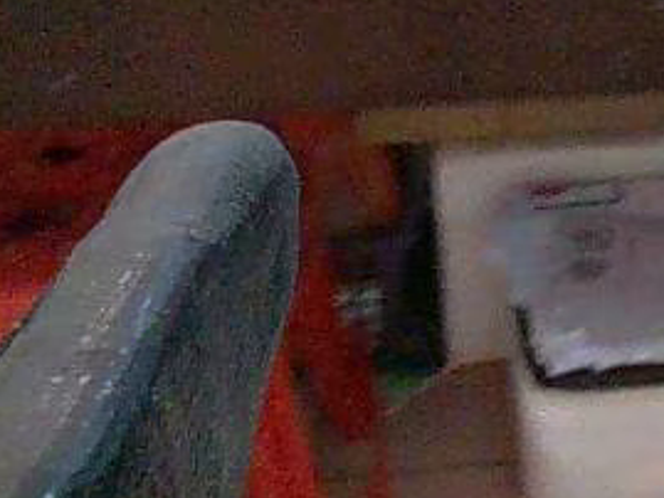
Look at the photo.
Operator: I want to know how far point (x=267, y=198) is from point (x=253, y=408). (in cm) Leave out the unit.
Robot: 1.9
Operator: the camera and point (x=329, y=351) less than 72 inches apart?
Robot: Yes
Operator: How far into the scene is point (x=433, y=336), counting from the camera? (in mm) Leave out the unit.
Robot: 1097
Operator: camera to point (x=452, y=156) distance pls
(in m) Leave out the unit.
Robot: 0.940
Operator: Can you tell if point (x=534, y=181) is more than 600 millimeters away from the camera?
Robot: Yes
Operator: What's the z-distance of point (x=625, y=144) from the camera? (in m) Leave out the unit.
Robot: 0.926
